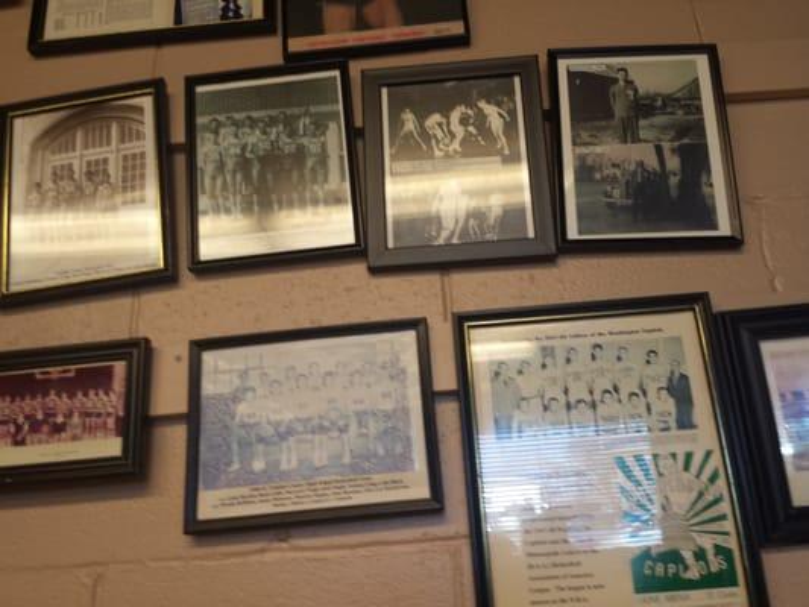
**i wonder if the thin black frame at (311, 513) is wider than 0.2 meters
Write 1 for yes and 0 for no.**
1

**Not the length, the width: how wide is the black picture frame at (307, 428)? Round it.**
The width of the black picture frame at (307, 428) is 0.3 meters.

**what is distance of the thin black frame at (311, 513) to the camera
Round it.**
Judging by eye, the thin black frame at (311, 513) is 1.3 meters from the camera.

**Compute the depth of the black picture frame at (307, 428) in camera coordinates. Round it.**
Judging by eye, the black picture frame at (307, 428) is 1.4 meters from the camera.

